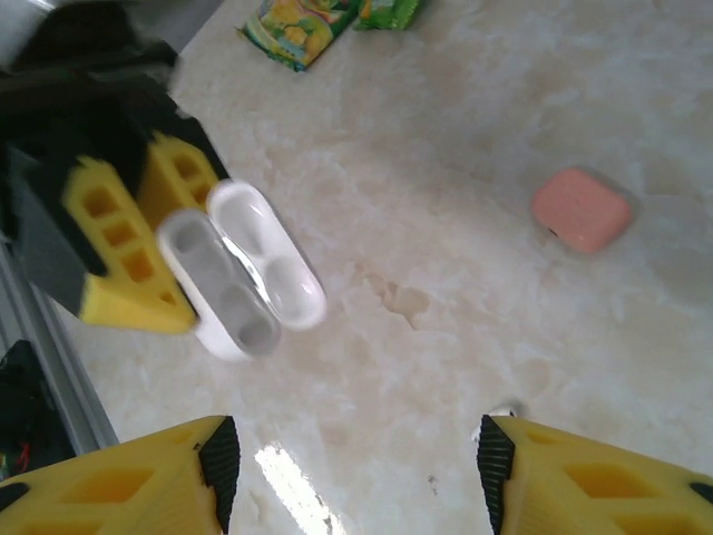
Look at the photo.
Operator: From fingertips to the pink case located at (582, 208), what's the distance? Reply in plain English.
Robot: It measures 25.8 centimetres.
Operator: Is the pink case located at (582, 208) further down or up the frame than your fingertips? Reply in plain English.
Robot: In the frame, the pink case located at (582, 208) appears further up.
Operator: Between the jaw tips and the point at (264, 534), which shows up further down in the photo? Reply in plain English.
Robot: The point at (264, 534) is further down in the photo.
